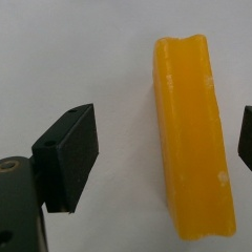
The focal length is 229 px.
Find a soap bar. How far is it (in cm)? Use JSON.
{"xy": [192, 142], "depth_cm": 11.7}
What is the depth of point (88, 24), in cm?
19.7
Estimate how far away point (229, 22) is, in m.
0.204
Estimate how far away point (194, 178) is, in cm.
11.4
